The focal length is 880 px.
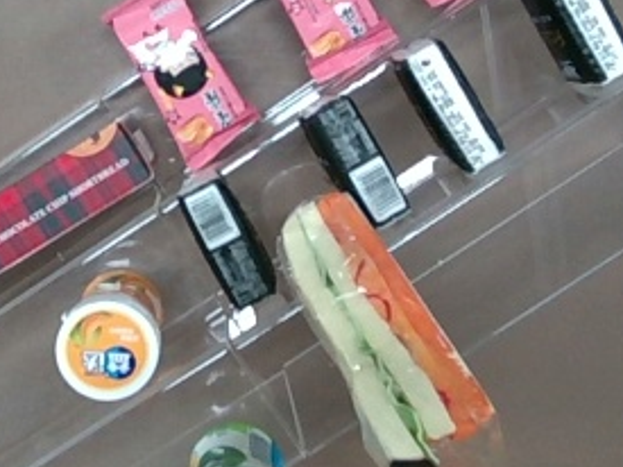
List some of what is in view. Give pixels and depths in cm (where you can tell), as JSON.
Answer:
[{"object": "clear stepped rack", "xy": [594, 227]}, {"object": "sandwich", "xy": [388, 325], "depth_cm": 43.0}]

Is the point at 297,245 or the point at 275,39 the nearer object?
the point at 297,245

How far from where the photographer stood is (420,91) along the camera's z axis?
0.484 metres

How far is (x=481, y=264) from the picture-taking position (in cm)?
64.5

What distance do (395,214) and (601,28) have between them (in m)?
0.149

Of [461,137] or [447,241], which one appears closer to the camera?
[461,137]

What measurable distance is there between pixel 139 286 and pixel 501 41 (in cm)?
30.4

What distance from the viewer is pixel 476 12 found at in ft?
2.015

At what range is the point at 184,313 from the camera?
2.018ft

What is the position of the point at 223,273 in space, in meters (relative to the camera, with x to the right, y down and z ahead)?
(-0.050, 0.022, 0.486)

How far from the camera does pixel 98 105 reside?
598 mm

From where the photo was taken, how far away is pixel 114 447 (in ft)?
2.086

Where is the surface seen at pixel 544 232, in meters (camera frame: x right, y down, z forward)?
(0.163, -0.002, 0.646)

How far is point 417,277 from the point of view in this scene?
0.642 meters

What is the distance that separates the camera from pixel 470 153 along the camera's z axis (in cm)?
49.0

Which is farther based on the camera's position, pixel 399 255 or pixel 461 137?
pixel 399 255

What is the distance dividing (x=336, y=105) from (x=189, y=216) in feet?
0.330

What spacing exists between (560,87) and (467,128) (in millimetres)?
172
